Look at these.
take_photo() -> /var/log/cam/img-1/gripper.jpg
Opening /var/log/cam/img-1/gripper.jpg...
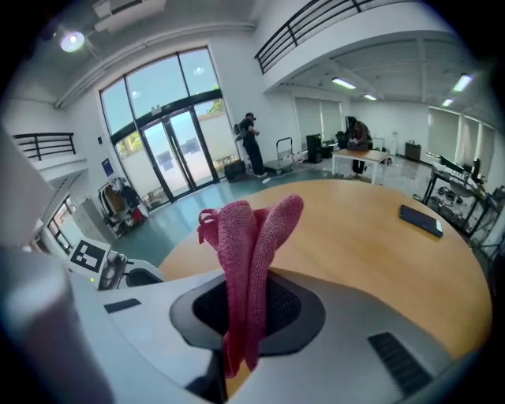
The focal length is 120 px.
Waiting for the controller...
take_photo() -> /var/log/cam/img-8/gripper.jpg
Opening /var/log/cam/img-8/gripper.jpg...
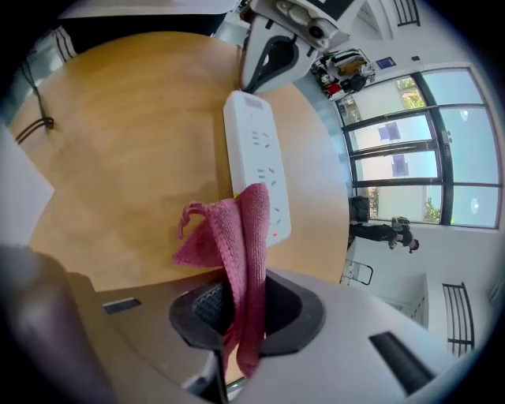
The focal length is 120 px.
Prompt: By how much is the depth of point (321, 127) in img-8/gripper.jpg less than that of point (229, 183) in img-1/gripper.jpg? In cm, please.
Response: 322 centimeters

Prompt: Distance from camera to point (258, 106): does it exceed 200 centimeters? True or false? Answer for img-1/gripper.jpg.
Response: true

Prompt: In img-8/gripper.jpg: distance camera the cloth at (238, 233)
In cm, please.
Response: 9 centimeters

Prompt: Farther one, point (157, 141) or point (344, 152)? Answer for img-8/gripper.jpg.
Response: point (344, 152)

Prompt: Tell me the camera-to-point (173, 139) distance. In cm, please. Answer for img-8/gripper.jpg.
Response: 11 centimeters

